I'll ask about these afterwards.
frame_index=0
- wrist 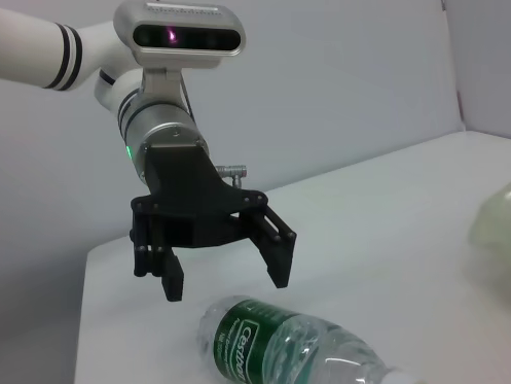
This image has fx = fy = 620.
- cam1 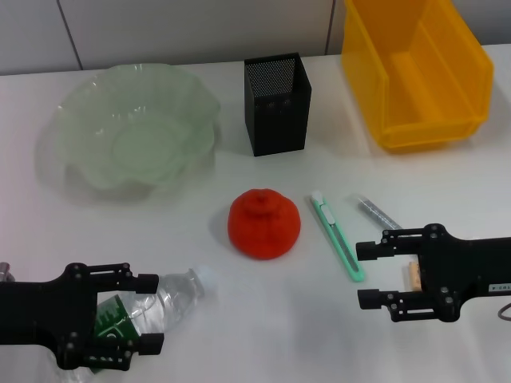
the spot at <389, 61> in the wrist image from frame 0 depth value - 932 mm
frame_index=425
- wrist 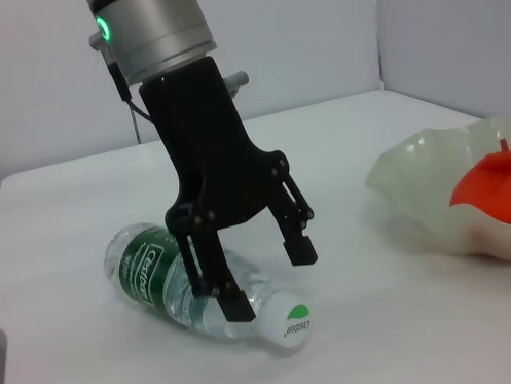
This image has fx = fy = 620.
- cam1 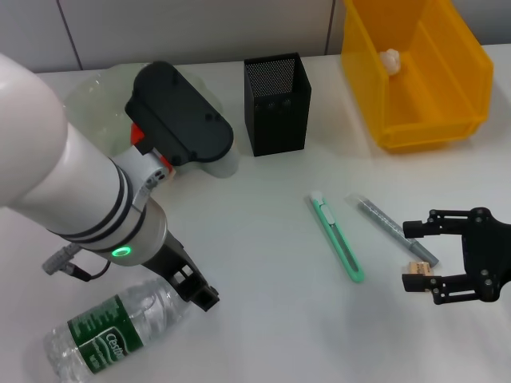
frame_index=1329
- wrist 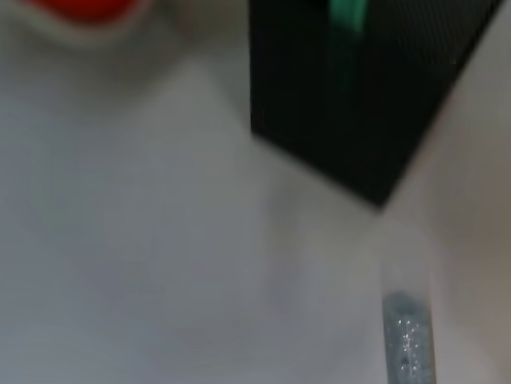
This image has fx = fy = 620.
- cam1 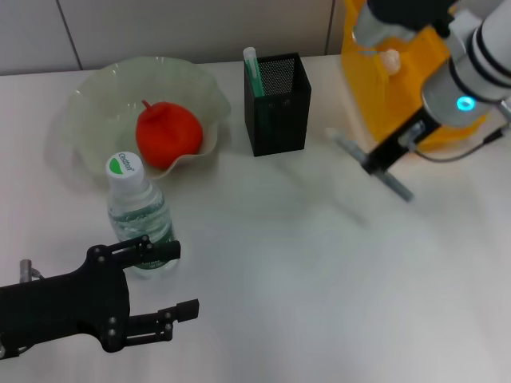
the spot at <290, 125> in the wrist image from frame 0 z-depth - 925 mm
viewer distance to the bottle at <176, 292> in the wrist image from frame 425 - 433 mm
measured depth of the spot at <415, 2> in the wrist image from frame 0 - 916 mm
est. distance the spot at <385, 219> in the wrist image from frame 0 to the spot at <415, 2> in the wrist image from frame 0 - 381 mm
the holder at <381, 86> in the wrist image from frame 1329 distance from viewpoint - 209 mm
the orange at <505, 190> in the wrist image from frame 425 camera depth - 452 mm
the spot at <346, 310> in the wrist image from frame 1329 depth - 267 mm
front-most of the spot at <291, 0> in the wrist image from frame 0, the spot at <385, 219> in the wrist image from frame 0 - the spot at <385, 219> in the wrist image from frame 0
